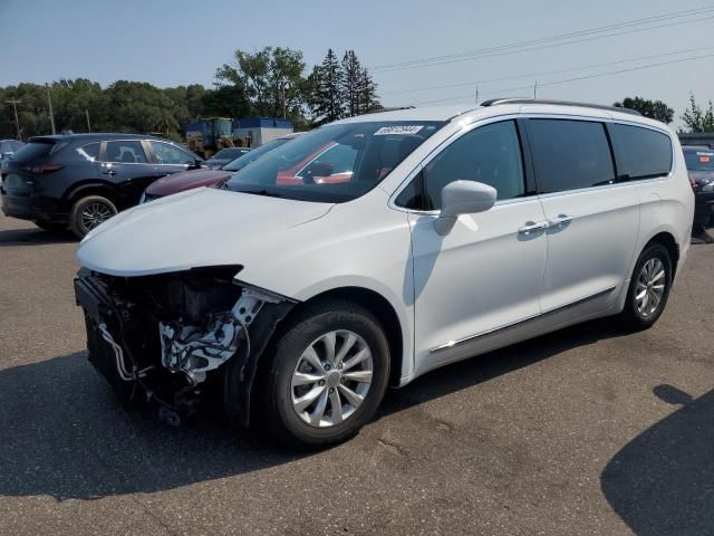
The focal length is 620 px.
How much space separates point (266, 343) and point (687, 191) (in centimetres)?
420

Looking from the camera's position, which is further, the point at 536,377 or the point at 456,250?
the point at 536,377

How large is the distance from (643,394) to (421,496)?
6.33 ft

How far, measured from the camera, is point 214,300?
307 centimetres

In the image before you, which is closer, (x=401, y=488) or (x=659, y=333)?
(x=401, y=488)

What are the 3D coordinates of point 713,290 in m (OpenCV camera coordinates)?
(3.92, 0.25, 6.85)

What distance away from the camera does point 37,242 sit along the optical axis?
32.4 feet

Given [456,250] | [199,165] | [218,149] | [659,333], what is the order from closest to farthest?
[456,250] → [659,333] → [199,165] → [218,149]

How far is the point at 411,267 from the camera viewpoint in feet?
10.9

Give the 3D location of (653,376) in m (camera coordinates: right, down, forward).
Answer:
(2.04, 0.75, 4.29)

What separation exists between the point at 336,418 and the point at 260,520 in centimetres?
72

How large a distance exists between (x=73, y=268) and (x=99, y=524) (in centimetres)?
578

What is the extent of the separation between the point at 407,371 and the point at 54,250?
7.39 meters

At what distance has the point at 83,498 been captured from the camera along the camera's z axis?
9.11 feet

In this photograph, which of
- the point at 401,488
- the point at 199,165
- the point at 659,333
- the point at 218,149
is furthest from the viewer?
the point at 218,149

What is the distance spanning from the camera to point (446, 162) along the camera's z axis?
3.65m

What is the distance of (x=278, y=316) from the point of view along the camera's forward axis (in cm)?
292

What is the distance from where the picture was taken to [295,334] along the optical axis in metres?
2.97

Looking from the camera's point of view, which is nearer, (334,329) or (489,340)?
(334,329)

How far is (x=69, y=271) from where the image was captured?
24.7 feet

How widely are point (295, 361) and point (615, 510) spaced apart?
1.59m

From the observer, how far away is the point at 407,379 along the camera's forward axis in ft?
11.5

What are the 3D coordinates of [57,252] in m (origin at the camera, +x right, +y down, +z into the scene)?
(-4.29, -0.22, 8.91)
